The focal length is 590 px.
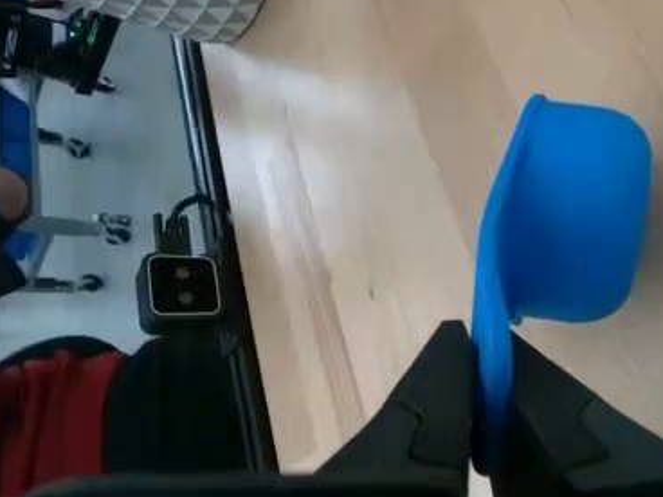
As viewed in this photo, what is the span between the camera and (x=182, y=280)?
392 millimetres

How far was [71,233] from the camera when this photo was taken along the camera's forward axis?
323.7cm

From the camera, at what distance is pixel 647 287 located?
0.551ft

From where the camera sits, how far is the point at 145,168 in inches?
125.32

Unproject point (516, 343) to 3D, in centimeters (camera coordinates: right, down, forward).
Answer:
(3.0, 1.5, 9.2)

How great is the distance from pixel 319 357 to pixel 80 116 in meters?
4.22

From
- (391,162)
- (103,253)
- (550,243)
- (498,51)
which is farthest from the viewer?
(103,253)

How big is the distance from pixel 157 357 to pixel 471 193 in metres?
0.54

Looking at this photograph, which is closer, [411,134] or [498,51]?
[498,51]

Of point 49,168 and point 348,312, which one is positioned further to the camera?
point 49,168

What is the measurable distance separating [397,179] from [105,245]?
3.45m

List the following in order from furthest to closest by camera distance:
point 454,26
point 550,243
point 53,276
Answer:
point 53,276, point 454,26, point 550,243

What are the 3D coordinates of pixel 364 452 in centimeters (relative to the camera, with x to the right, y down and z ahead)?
(0.4, 2.1, 6.1)

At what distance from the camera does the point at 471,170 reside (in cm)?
23.6

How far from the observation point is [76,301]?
364.7 centimetres

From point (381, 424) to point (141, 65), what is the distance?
3627mm

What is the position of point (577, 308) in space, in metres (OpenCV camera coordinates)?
(0.062, 0.015, 0.141)

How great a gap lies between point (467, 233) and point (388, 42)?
0.12 metres

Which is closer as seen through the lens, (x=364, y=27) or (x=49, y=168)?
(x=364, y=27)

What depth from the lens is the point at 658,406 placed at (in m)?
0.16

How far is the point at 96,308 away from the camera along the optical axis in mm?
3469

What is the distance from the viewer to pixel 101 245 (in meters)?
3.54

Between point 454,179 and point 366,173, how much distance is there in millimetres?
63
